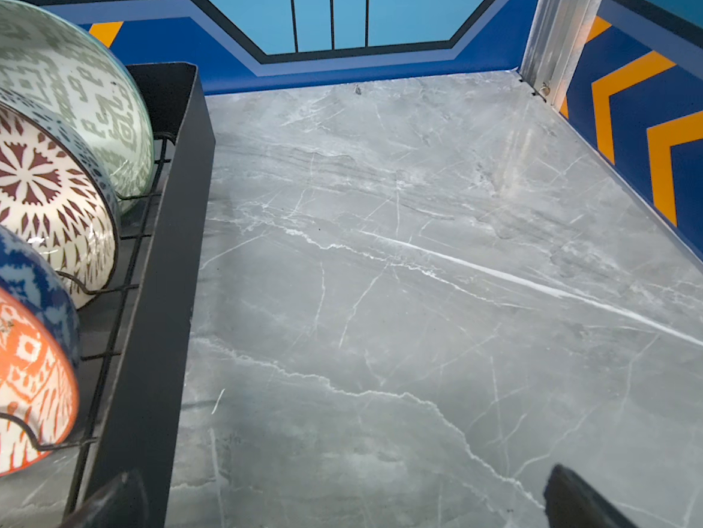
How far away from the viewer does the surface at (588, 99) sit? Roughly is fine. 412 mm
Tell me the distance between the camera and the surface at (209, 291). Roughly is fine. 231 mm
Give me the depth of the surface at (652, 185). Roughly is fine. 351 mm
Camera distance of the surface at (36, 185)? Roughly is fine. 208 mm
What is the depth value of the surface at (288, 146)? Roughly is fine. 326 mm
